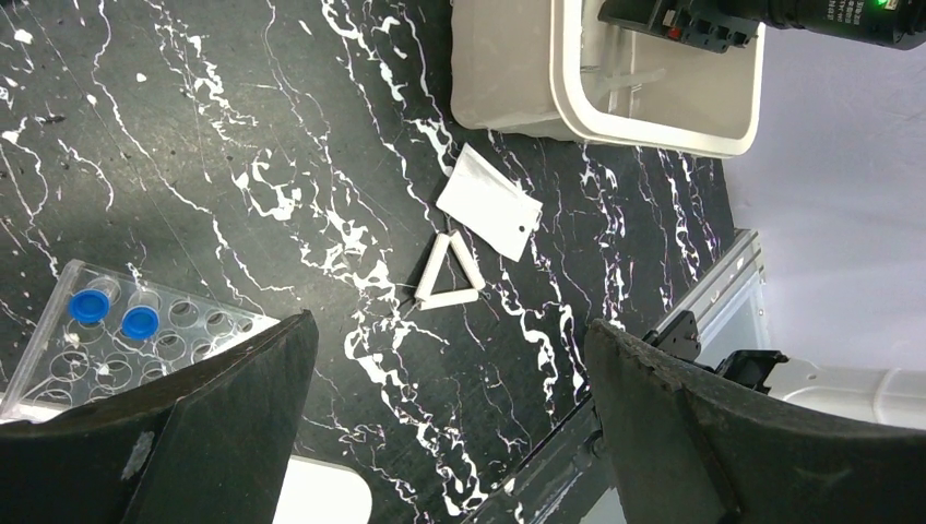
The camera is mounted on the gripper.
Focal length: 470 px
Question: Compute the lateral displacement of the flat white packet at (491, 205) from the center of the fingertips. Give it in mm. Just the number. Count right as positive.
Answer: 34

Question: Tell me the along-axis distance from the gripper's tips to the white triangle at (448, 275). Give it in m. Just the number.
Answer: 0.158

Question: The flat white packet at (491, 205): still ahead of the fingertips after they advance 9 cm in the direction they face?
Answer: Yes

